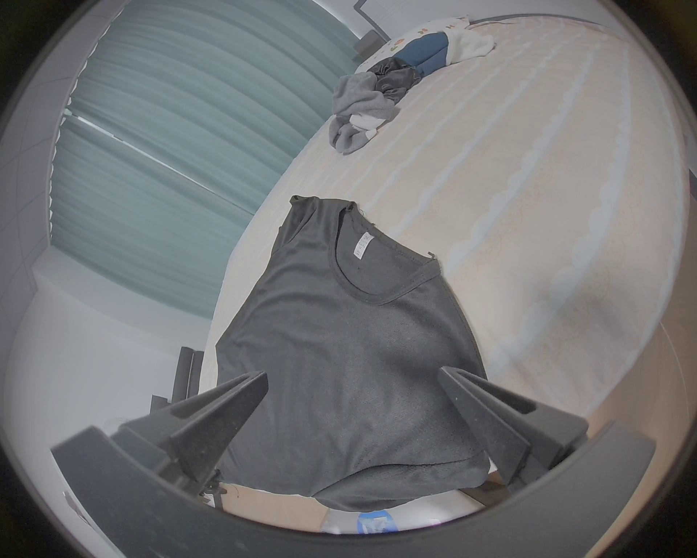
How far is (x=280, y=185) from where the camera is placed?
977 mm

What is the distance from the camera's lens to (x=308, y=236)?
0.332 meters

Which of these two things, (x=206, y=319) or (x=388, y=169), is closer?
(x=388, y=169)

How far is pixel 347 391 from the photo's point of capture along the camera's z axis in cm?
15.8

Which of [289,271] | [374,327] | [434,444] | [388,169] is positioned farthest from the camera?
[289,271]

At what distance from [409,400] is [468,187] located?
193 millimetres

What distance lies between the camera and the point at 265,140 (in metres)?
1.166

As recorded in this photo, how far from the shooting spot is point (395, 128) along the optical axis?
29.5 centimetres

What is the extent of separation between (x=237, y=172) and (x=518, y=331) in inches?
69.43

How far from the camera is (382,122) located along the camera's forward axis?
0.329 m

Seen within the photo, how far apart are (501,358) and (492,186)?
14.5cm

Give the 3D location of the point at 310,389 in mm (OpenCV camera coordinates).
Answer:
(-43, 126, 193)

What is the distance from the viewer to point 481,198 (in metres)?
0.138

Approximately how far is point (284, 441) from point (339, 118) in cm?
67.3

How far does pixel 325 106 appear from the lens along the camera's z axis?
44.48 inches

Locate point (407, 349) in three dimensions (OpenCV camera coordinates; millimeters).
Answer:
(46, 55, 136)

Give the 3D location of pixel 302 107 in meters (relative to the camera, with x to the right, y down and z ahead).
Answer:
(-0.344, -1.291, 1.089)

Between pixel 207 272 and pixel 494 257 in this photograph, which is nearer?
pixel 494 257

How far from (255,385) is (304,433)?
154 mm

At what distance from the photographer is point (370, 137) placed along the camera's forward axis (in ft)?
1.139

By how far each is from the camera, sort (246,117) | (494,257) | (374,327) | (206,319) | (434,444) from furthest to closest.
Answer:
(206,319) → (246,117) → (374,327) → (494,257) → (434,444)

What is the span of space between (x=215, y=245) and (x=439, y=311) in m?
2.004
